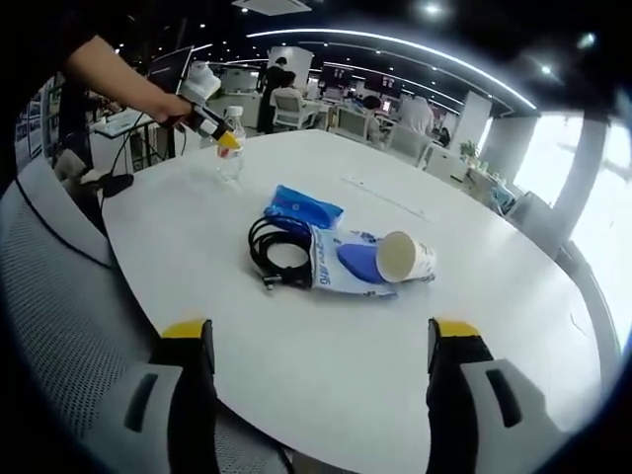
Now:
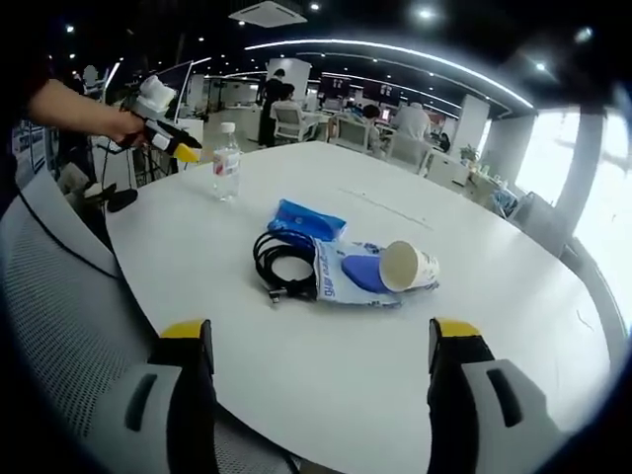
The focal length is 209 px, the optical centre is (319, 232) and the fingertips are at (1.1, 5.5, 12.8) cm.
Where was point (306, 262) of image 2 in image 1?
[302, 249]
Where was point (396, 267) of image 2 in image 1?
[393, 257]
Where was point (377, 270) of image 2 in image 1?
[374, 259]
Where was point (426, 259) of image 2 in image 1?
[423, 251]
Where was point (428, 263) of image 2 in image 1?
[425, 254]
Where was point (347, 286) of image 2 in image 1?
[343, 275]
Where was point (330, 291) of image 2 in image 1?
[325, 280]
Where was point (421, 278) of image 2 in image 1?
[418, 270]
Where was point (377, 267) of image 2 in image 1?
[374, 256]
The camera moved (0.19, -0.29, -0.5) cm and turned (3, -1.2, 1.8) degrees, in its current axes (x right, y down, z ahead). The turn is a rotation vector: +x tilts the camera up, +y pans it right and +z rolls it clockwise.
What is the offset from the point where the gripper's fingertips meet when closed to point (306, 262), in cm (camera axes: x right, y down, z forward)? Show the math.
In image 1: (302, 249)
Lens distortion: small
Without the rotation = (302, 249) rotated by (-3, 1.2, -1.8) degrees = (307, 260)
Parallax in y = 260 - 262 = -2 px, too small to triangulate
Depth by eye ≈ 33.5 cm
Right of the camera = (x - centre x) * depth / focal length = (306 - 319) * 33.5 / 209 = -2.1 cm
Down from the camera = (y - centre y) * depth / focal length = (262 - 232) * 33.5 / 209 = 4.8 cm
From the fingertips = (right, down, depth) - fingertips = (-2.1, 4.8, 33.5) - (1.1, 5.5, 12.8) = (-3.2, -0.7, 20.7) cm
Between the fingers? no
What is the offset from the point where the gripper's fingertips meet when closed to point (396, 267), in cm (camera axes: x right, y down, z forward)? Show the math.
In image 1: (393, 257)
Lens distortion: small
Without the rotation = (393, 257) rotated by (-3, 1.2, -1.8) degrees = (399, 266)
Parallax in x = 399 - 396 = 3 px, too small to triangulate
Depth by eye ≈ 27.9 cm
Right of the camera ≈ 10.9 cm
Down from the camera ≈ 4.9 cm
From the fingertips = (right, down, depth) - fingertips = (10.9, 4.9, 27.9) - (1.1, 5.5, 12.8) = (9.8, -0.6, 15.1) cm
Between the fingers? no
